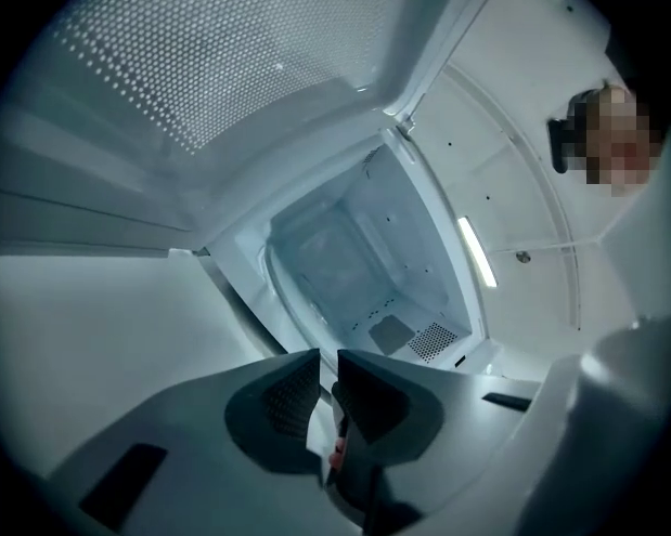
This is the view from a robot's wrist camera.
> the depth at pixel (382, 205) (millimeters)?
235 mm
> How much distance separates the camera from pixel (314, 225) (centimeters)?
36.1 cm
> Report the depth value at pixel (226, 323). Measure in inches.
5.0 in
